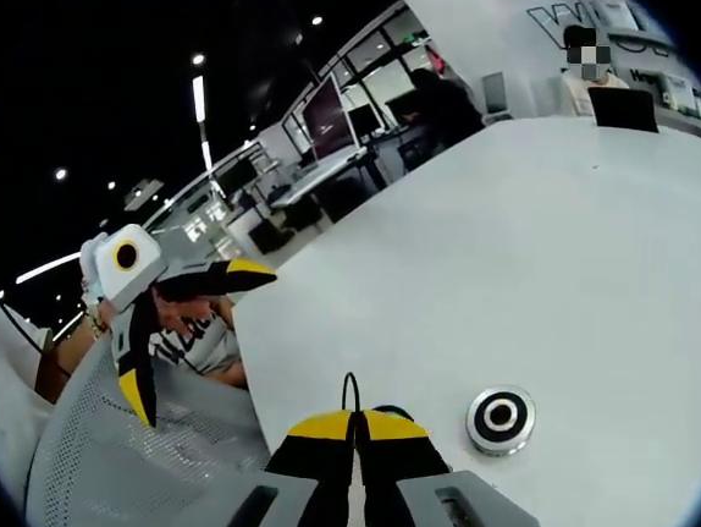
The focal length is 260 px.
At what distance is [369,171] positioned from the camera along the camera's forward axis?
0.809 meters

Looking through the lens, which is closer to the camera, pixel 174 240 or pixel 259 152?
pixel 174 240

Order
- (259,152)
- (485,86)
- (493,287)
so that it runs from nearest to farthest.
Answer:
(493,287) → (485,86) → (259,152)

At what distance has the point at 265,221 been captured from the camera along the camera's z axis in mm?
3457

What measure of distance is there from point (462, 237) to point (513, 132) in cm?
62.6

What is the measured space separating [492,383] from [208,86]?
3.836 meters

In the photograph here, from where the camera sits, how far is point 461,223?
1.092 ft

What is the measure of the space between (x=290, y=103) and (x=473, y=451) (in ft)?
18.466

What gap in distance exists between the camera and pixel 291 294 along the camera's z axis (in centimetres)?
41.2

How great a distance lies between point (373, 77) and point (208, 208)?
12.564 feet

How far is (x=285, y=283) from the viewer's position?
18.24 inches

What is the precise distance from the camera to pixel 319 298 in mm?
353

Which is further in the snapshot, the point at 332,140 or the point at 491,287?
the point at 332,140

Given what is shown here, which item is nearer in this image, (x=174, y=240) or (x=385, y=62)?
(x=385, y=62)

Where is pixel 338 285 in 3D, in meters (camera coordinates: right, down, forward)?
(-0.016, 0.030, 0.356)

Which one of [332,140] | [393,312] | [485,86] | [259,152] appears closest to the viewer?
[393,312]

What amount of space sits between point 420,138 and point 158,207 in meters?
4.949

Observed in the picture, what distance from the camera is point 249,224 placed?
341.3 cm

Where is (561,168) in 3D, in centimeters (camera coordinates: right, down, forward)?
(36.5, -17.6, 31.8)

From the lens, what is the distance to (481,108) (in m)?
1.753

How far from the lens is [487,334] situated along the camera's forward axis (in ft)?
0.577

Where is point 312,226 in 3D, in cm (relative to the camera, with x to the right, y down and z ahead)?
(-54.2, -51.8, 359.6)

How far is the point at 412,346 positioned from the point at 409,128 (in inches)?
81.86
